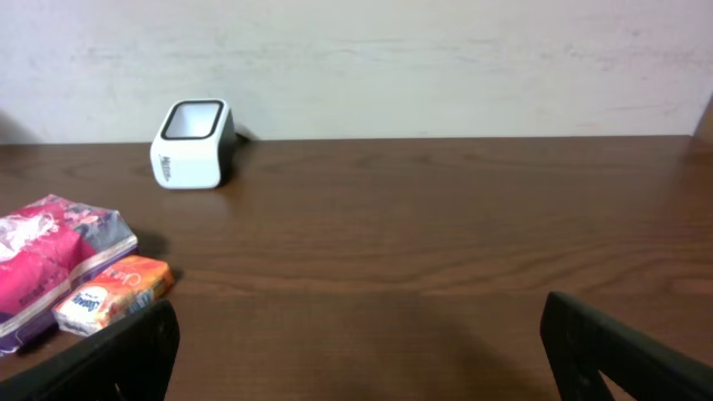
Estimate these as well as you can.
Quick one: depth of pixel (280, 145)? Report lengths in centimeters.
Approx. 60.0 centimeters.

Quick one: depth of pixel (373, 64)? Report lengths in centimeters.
Approx. 54.9 centimeters.

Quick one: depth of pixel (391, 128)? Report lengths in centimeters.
Approx. 60.2 centimeters.

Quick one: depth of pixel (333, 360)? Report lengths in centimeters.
Approx. 26.5 centimeters.

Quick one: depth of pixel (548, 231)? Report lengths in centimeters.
Approx. 38.7 centimeters.

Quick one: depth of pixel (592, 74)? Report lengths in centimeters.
Approx. 55.0 centimeters.

